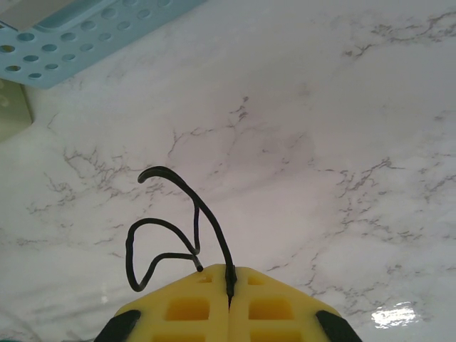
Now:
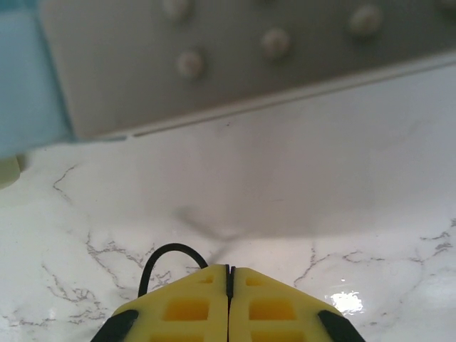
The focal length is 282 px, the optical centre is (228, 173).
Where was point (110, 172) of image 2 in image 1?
[72, 113]
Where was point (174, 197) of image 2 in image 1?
[102, 118]
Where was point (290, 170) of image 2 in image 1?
[154, 90]
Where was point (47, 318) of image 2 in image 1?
[47, 205]
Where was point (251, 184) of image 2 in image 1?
[137, 103]
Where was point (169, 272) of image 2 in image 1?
[104, 162]
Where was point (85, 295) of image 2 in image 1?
[64, 186]
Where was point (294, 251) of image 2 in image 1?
[164, 135]
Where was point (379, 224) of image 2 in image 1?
[205, 109]
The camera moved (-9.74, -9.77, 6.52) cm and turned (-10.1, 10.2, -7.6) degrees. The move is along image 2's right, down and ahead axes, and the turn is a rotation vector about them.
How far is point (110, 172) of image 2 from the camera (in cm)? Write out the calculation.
Same point in image 1: (72, 113)
Lens distortion: small
With the camera's turn undone = (72, 113) rotated by (10.1, -10.2, 7.6) degrees = (0, 18)
Disparity in y = 18 - 172 = -154 px
Pixels from centre = 18 - 173 = -155 px
Depth = (focal length * move down - pixels from centre * move ahead) / disparity = (282 * (-9.77) - (-155) * 6.52) / (-154) = (-2755.14 - (-1010.6)) / (-154) = -1744.54 / (-154) = 11.3 cm
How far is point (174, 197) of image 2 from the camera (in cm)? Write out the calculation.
Same point in image 1: (102, 118)
Lens distortion: small
With the camera's turn undone = (102, 118) rotated by (10.1, -10.2, 7.6) degrees = (39, 32)
Disparity in y = 32 - 197 = -165 px
Pixels from centre = 32 - 173 = -141 px
Depth = (focal length * move down - pixels from centre * move ahead) / disparity = (282 * (-9.77) - (-141) * 6.52) / (-165) = (-2755.14 - (-919.32)) / (-165) = -1835.82 / (-165) = 11.1 cm
